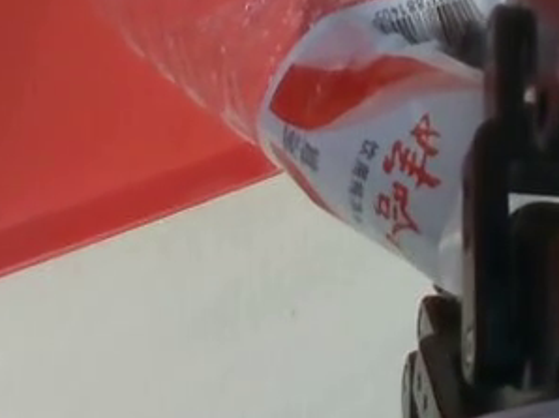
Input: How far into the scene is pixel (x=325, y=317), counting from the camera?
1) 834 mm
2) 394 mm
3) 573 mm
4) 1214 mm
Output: 3
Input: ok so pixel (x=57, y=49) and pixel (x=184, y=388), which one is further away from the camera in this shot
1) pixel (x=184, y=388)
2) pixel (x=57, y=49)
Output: 1
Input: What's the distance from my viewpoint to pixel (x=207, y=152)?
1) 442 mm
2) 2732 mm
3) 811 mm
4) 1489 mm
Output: 1
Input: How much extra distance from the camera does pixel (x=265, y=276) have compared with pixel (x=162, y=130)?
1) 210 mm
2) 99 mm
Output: 2
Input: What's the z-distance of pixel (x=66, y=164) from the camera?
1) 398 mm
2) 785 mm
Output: 1
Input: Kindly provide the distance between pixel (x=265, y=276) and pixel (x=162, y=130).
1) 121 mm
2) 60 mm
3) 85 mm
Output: 1
